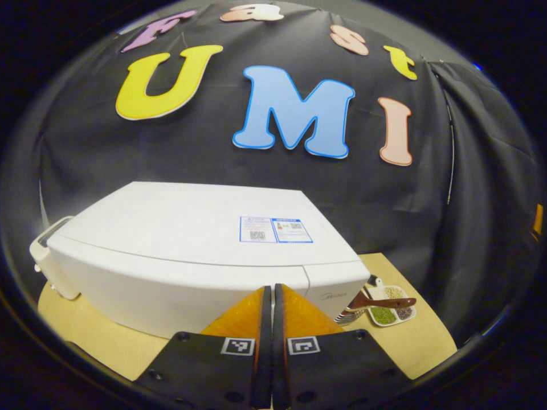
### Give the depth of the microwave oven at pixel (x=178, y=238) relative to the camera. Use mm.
178

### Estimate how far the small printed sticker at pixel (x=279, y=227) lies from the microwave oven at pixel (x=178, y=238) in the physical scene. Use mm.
125

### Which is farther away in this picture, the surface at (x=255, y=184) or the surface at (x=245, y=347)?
surface at (x=255, y=184)

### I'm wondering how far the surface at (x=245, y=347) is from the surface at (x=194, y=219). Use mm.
196

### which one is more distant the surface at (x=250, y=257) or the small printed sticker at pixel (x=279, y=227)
small printed sticker at pixel (x=279, y=227)

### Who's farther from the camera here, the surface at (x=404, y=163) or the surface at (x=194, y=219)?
surface at (x=404, y=163)

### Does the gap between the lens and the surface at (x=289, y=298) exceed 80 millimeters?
Yes

